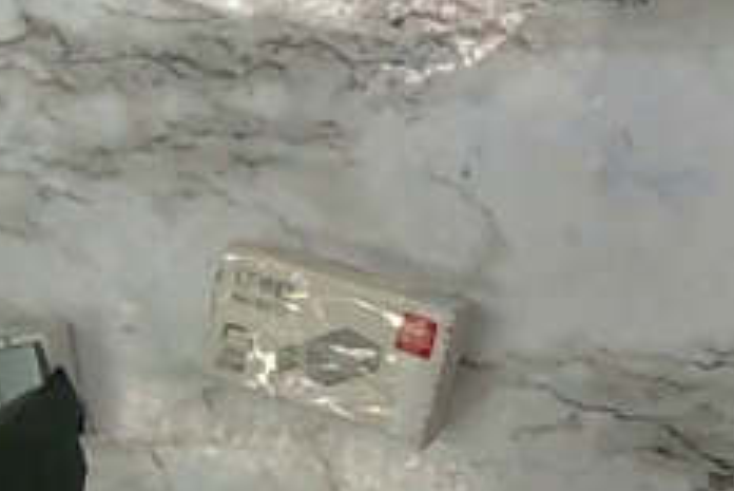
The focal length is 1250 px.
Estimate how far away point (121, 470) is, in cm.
29.9
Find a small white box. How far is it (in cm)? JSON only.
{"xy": [333, 340], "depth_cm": 26.8}
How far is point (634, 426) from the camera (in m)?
0.27
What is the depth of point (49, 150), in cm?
29.7
